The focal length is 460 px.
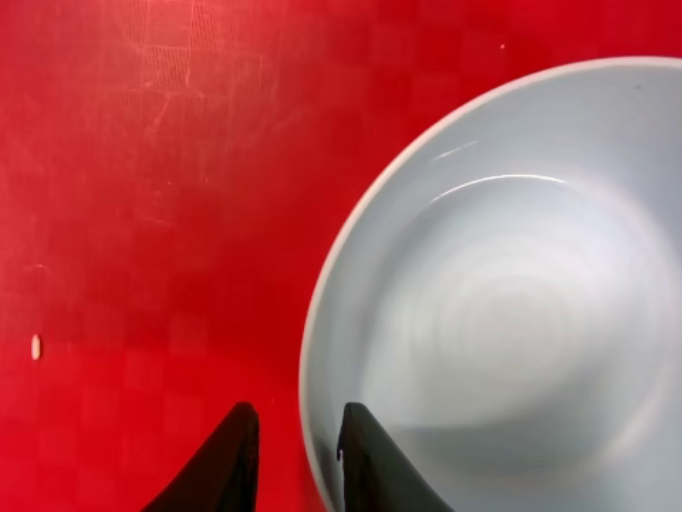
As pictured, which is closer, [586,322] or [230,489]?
[230,489]

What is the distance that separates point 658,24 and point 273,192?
11.4 centimetres

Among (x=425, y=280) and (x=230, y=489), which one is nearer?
(x=230, y=489)

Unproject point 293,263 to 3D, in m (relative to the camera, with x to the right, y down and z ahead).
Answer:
(-0.014, 0.002, 0.130)

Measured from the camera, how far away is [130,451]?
13.1 centimetres

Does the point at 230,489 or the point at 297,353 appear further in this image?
the point at 297,353

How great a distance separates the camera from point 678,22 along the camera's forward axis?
132mm

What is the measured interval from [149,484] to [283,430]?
0.143 feet

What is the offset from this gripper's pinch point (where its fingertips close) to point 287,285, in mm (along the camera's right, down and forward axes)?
(-7, -26, 36)

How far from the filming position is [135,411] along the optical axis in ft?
0.428

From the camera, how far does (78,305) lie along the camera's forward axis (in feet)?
0.416

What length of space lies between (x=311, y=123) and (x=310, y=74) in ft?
0.043

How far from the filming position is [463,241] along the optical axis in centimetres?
13.1

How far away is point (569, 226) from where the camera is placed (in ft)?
0.440

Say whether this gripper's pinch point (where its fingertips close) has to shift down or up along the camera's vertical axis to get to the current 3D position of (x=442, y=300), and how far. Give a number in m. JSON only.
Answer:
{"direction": "up", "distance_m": 0.022}

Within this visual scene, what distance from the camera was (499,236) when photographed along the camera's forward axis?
132mm

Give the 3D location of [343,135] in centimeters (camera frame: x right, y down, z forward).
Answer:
(0.0, -3.3, 12.8)

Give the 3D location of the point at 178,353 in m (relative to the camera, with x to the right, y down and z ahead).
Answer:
(-0.047, 0.028, 0.130)

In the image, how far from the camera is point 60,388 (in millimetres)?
128

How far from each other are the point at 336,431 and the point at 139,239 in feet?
0.246

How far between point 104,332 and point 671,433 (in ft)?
0.547

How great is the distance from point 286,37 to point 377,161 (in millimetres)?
42

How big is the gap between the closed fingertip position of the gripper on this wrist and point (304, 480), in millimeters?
52

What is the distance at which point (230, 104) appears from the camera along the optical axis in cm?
12.6

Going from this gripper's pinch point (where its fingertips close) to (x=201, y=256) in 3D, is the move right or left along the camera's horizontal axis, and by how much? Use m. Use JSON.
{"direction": "left", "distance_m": 0.031}
